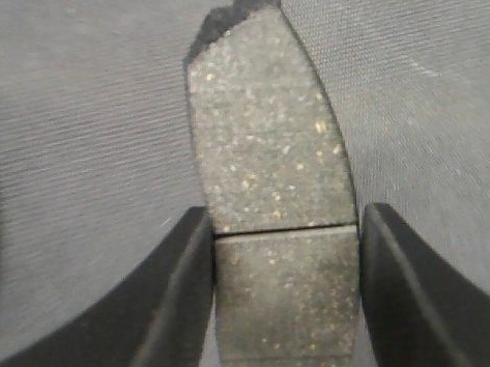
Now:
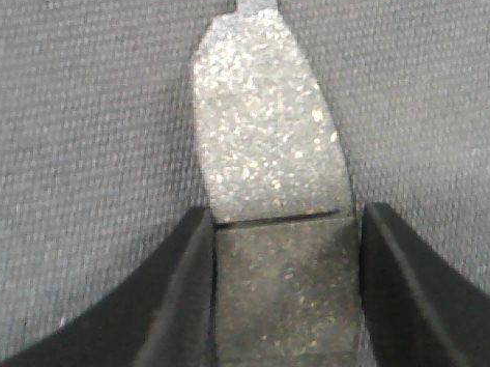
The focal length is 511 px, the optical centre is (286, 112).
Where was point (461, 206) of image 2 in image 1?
[382, 153]
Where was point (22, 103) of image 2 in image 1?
[141, 108]
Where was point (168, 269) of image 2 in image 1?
on the gripper
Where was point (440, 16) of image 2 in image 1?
[362, 50]
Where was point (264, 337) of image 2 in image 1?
moved
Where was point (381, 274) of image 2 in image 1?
on the gripper
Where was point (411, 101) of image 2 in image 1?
[349, 96]
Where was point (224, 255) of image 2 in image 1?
moved
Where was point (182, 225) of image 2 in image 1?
on the gripper
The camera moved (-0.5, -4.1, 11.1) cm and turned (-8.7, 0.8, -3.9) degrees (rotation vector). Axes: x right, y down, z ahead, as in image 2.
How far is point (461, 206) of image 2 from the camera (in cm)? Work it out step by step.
In image 1: (382, 153)
Lens distortion: small
Corrected for the turn = (382, 153) rotated by (8.7, -0.8, 3.9) degrees = (374, 81)
Parallax in y = 81 − 206 = -125 px
Pixels from centre = 81 − 112 = -31 px
Depth = (focal length × move down − pixels from centre × move ahead) ÷ parallax = (511 × (-4.1) − (-31) × 11.1) ÷ (-125) = (-2095.1 − (-344.1)) ÷ (-125) = -1751 ÷ (-125) = 14.0 cm
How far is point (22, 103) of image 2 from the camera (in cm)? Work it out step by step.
In image 1: (141, 108)
Lens distortion: small
Corrected for the turn = (141, 108) rotated by (8.7, -0.8, 3.9) degrees = (134, 19)
Parallax in x = 134 − 22 = 112 px
Pixels from centre = 134 − 286 = -152 px
Depth = (focal length × move right − pixels from centre × move ahead) ÷ parallax = (511 × (-0.5) − (-152) × 11.1) ÷ 112 = (-255.5 − (-1687.2)) ÷ 112 = 1431.7 ÷ 112 = 12.8 cm
